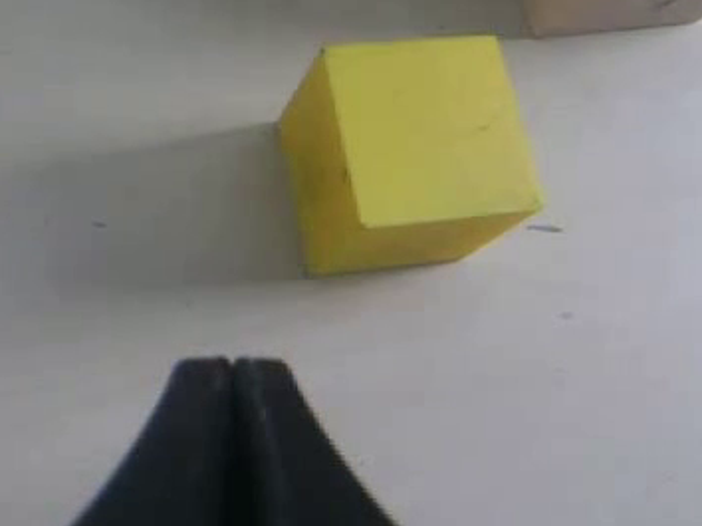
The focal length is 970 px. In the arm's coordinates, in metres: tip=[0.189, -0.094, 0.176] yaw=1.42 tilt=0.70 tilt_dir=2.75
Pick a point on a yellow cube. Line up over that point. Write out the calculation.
Yellow cube: at (403, 135)
Going straight down, the gripper lands at: (112, 468)
Gap right in the image ≈ 0.080 m
Gap up in the image ≈ 0.095 m
Image right, in the arm's axes = (cos(yaw), sin(yaw)) = (cos(1.42), sin(1.42)) = (0.150, 0.989)
Image up, in the arm's axes = (-sin(yaw), cos(yaw)) = (-0.989, 0.150)
Move = gap right × image right + gap up × image up = 0.080 × (0.150, 0.989) + 0.095 × (-0.989, 0.150) = (-0.082, 0.093) m
Goal = tip + move = (0.189, -0.094) + (-0.082, 0.093) = (0.107, -0.001) m
Distance to move = √((-0.082)² + 0.093²) = 0.124 m
Already lined up (within 0.02 m)? 0.124 ≥ 0.02, so no
